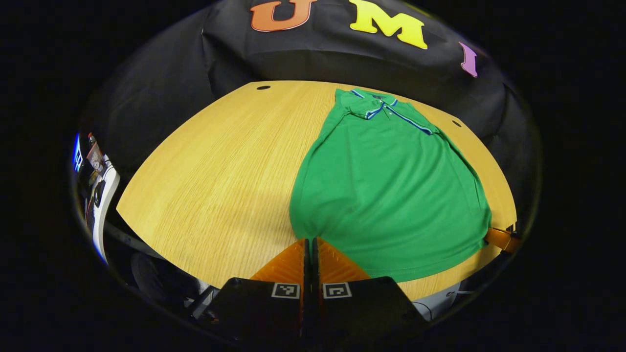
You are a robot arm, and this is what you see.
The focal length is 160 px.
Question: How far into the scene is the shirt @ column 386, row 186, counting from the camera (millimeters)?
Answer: Approximately 190 millimeters.

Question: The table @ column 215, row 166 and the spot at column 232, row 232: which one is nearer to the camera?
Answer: That would be the spot at column 232, row 232.

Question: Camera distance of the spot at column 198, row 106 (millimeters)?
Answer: I'd estimate 524 millimeters.

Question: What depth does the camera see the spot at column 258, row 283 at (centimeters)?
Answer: 6.4 centimeters.

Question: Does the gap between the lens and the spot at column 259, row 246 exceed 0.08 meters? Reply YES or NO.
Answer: YES.

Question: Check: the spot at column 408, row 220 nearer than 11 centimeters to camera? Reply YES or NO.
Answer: NO.

